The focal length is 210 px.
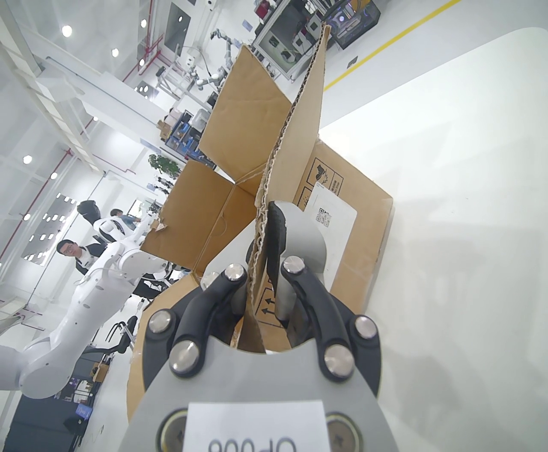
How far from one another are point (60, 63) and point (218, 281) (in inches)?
267.67

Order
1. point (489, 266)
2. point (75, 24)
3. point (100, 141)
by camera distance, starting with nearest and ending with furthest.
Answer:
1. point (489, 266)
2. point (75, 24)
3. point (100, 141)

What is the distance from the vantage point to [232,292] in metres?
0.08

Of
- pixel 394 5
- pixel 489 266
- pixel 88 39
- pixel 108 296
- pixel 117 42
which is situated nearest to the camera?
pixel 489 266

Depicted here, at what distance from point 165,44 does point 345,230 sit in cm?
794.5

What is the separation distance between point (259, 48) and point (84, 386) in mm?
7366

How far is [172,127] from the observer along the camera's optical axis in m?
5.53

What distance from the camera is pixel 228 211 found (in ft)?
1.61

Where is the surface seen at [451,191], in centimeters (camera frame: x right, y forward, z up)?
(24.0, 25.4, 3.5)

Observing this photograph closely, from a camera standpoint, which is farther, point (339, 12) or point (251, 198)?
point (339, 12)

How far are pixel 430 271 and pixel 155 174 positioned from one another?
292.26 inches

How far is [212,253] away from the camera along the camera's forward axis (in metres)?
0.46

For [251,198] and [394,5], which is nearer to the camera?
[251,198]

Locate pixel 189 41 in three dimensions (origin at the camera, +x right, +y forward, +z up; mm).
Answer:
(-2115, 5283, 4783)

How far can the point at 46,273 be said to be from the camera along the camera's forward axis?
203.70 inches

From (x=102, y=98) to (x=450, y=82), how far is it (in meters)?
6.83

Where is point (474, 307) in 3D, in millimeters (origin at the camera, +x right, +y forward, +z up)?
(207, 188, -89)

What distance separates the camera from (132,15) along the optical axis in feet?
15.33

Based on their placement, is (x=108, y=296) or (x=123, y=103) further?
(x=123, y=103)

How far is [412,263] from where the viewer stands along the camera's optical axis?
25.8cm

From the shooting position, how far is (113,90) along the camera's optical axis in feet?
16.09

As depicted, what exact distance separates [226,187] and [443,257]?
0.42m

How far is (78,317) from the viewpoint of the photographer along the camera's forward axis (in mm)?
439
